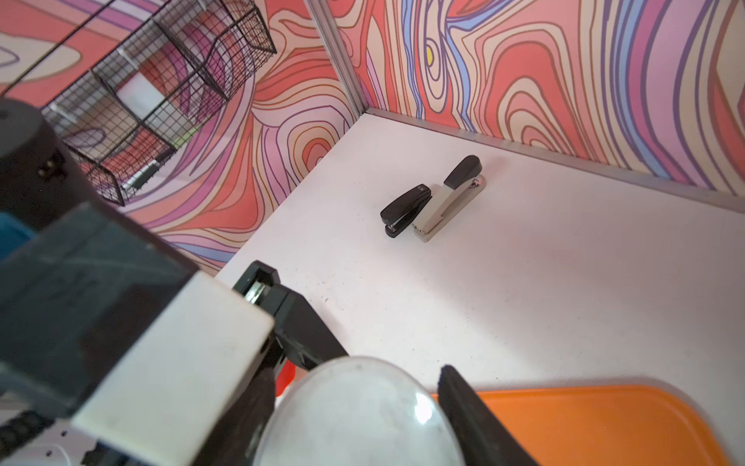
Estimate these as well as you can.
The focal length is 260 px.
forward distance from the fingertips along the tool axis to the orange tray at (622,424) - 3.7 inches
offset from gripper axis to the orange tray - right by 10.3 inches; down by 7.4 inches
